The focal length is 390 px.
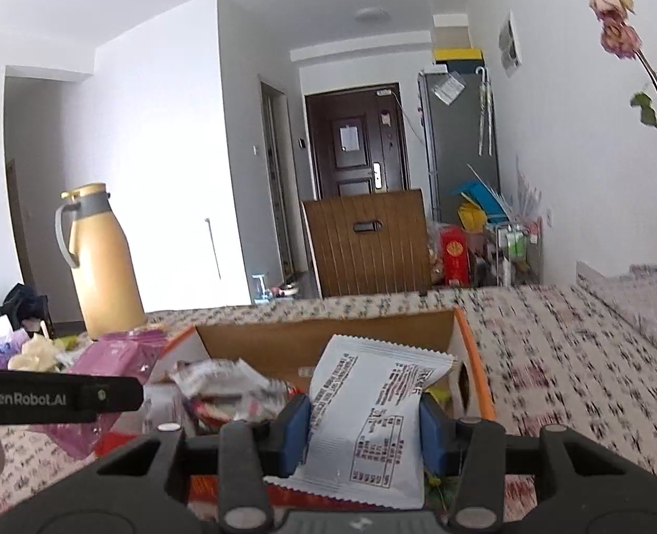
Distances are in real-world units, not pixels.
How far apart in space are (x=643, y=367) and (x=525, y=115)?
197.3 cm

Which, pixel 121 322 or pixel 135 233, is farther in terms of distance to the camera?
pixel 135 233

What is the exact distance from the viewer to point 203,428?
10.93 inches

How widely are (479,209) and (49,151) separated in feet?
12.92

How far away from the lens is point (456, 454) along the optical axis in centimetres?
8.3

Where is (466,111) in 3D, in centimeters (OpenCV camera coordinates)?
(102.7, -122.8, 273.7)

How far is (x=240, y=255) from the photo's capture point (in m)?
2.91

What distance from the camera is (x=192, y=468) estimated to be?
8.3cm

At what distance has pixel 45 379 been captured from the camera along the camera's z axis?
0.11 m

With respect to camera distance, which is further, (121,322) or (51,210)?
(51,210)

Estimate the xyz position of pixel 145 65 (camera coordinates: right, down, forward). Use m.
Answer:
(-1.540, -1.701, 2.699)

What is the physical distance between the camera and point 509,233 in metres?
1.79

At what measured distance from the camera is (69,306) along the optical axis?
3.43 meters

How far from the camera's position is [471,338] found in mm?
323

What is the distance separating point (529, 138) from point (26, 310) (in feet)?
10.27

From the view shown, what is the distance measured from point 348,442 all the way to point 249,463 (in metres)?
0.05

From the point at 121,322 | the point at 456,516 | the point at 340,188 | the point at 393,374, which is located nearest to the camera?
the point at 456,516

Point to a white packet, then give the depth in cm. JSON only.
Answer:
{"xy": [370, 428], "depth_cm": 11.8}
